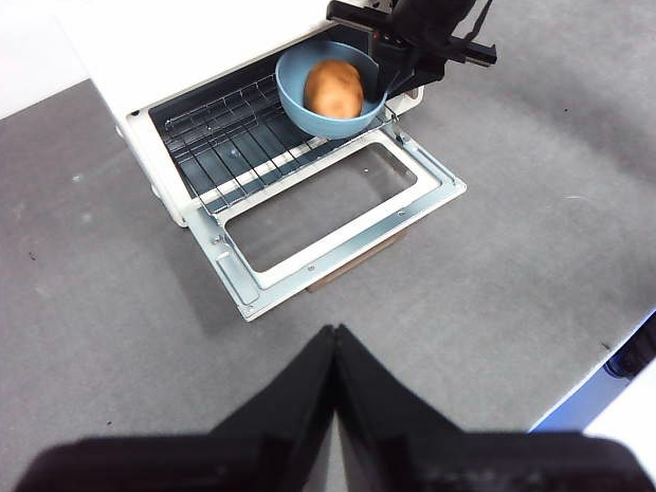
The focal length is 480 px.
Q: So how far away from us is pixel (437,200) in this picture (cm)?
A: Approximately 53.8 centimeters
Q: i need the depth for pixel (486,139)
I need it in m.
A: Approximately 0.640 meters
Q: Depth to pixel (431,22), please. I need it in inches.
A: Approximately 17.2 inches
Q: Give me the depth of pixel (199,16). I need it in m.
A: Approximately 0.473 meters
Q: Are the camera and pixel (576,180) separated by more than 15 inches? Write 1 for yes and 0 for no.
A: 1
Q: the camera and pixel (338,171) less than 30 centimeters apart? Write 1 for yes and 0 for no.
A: 0
